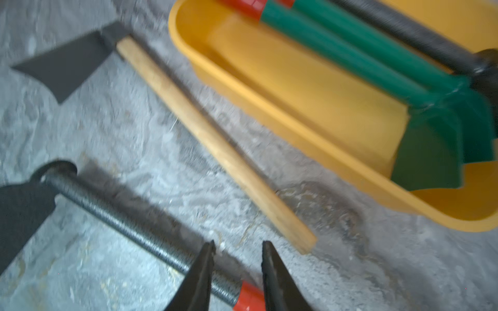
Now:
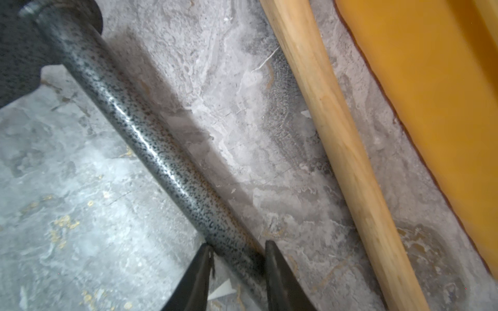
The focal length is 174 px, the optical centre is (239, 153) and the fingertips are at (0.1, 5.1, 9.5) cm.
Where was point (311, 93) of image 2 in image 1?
[193, 133]
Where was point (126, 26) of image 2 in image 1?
[100, 139]
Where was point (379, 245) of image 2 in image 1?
[259, 202]
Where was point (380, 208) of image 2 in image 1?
[250, 180]
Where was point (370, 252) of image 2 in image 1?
[261, 209]
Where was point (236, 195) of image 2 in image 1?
[173, 203]
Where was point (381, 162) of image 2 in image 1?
[261, 151]
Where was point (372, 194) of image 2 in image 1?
[242, 173]
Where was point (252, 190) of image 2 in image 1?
[181, 197]
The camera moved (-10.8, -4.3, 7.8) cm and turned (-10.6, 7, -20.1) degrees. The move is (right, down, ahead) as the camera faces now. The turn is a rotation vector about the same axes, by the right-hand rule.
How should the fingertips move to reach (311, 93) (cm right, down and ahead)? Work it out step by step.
In image 1: (193, 133)
Lens distortion: small
With the camera's turn undone = (193, 133) rotated by (10.6, -7, 20.1) degrees = (184, 78)
Parallax in x = 184 - 311 = -127 px
Pixels from centre = 184 - 239 = -55 px
Depth = (focal length * move right - pixels from centre * move ahead) / parallax = (174 * (-10.8) - (-55) * 7.8) / (-127) = (-1879.2 - (-429)) / (-127) = -1450.2 / (-127) = 11.4 cm
Right of the camera ≈ 4.8 cm
Down from the camera ≈ -3.6 cm
From the fingertips = (right, down, depth) - fingertips = (4.8, -3.6, 11.4) - (0.1, 5.1, 9.5) = (4.7, -8.7, 1.9) cm
Would the fingertips close on that exact spot? no
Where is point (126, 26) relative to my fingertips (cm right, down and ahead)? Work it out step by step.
In image 1: (100, 139)
Lens distortion: small
With the camera's turn undone = (100, 139) rotated by (10.6, -7, 20.1) degrees = (73, 42)
Parallax in x = 73 - 126 = -53 px
Pixels from centre = 73 - 239 = -166 px
Depth = (focal length * move right - pixels from centre * move ahead) / parallax = (174 * (-10.8) - (-166) * 7.8) / (-53) = (-1879.2 - (-1294.8)) / (-53) = -584.4 / (-53) = 11.0 cm
Right of the camera ≈ -7.1 cm
Down from the camera ≈ -7.5 cm
From the fingertips = (right, down, depth) - fingertips = (-7.1, -7.5, 11.0) - (0.1, 5.1, 9.5) = (-7.2, -12.6, 1.5) cm
Would the fingertips close on that exact spot? no
